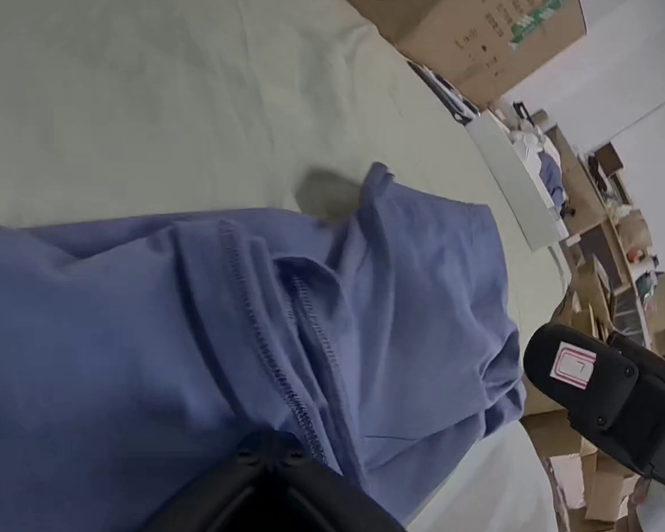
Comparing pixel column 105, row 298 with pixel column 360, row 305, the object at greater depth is pixel column 360, row 305.
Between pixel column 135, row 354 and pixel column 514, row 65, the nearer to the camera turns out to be pixel column 135, row 354.
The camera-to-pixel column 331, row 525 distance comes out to 57mm.
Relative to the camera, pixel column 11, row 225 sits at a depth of 84mm.
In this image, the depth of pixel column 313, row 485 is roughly 69mm.
